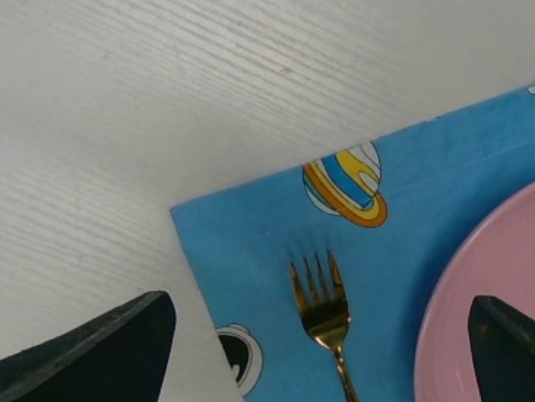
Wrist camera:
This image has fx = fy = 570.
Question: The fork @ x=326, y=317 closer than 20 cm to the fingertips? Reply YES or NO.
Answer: YES

